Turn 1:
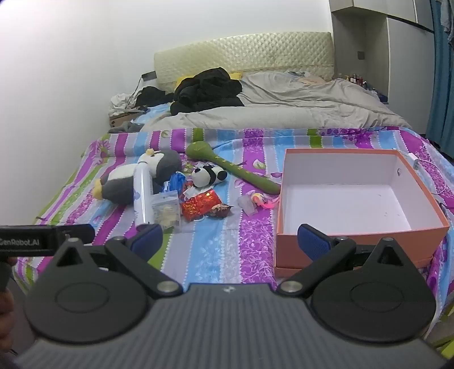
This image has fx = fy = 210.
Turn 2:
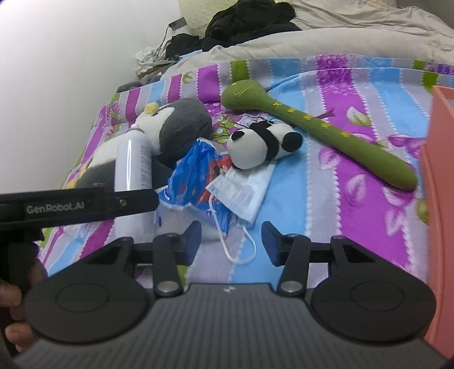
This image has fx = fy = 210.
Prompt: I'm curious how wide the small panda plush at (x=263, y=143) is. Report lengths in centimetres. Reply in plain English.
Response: Approximately 6.1 cm.

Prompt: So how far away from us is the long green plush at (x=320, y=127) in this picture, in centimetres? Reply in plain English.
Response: Roughly 28.9 cm from the viewpoint.

